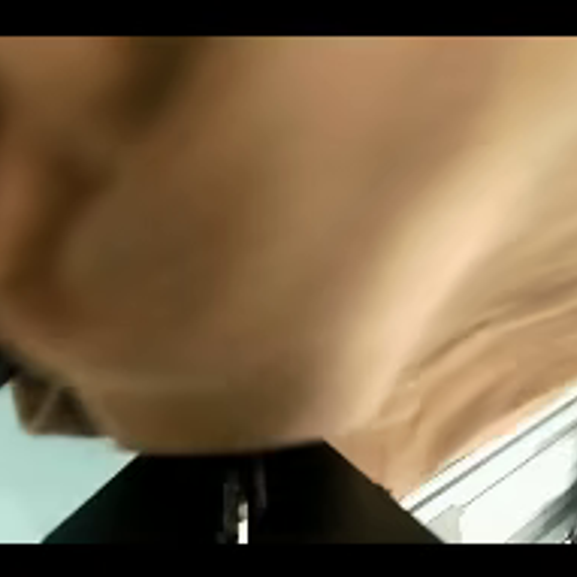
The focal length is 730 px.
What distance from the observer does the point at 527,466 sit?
379 mm

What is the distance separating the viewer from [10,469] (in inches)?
6.52

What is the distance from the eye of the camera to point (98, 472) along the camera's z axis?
0.600ft

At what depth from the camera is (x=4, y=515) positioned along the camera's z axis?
170 mm

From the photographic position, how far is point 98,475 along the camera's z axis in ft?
0.601

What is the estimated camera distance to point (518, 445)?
0.366m
